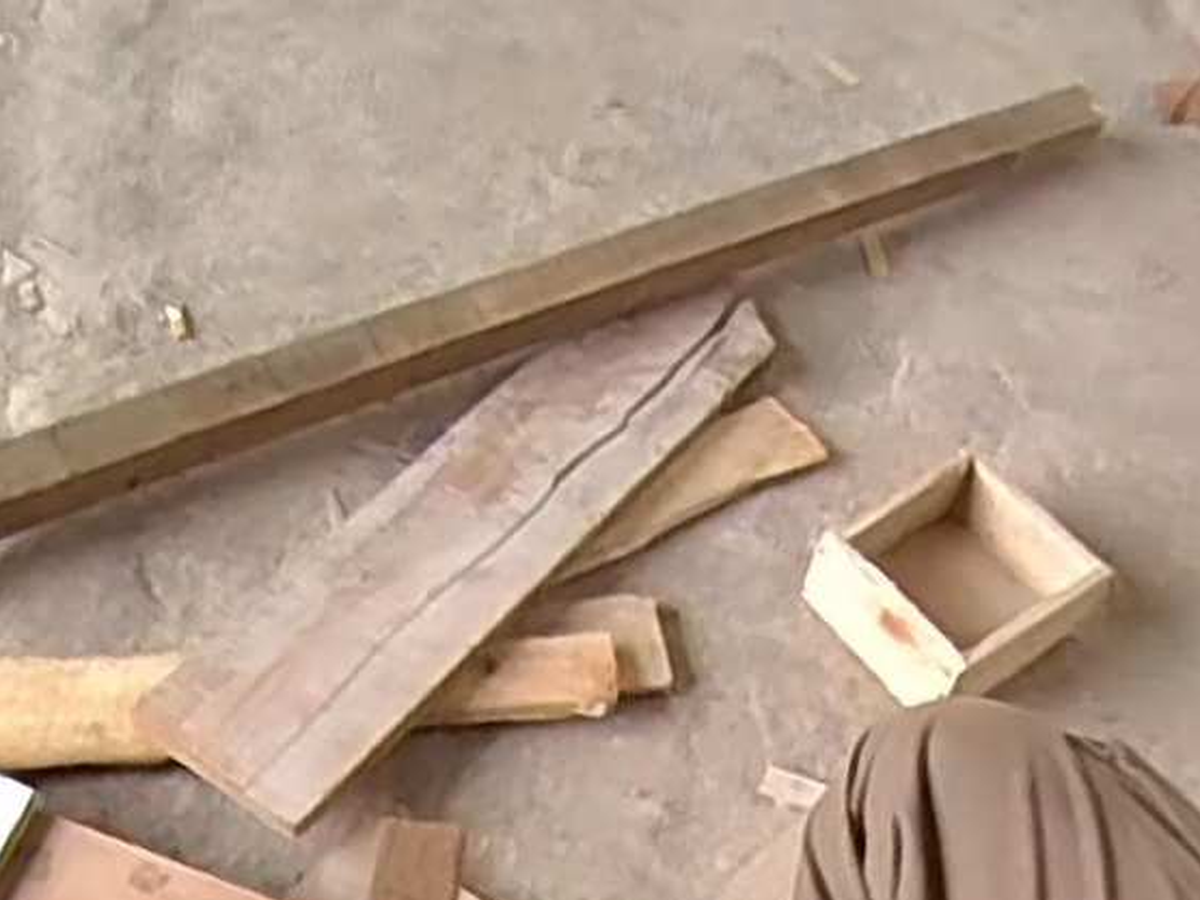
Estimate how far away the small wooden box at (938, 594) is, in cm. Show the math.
Endpoints: (861, 663), (1034, 501)
Real span ≈ 14.9 cm
Span in the image = √((1034 − 861)² + (663 − 501)²) = 237 px
Focal length ≈ 1550 px
Depth = focal length × real span / span in the image = 1550 × 14.9 / 237 = 97.4 cm
